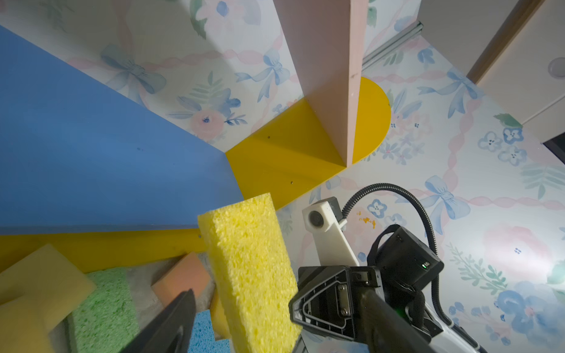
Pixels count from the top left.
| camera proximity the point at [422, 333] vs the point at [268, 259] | the point at [268, 259] |
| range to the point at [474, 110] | 710 mm |
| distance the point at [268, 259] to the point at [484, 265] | 775 mm |
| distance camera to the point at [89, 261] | 272 mm |
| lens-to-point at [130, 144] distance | 267 mm |
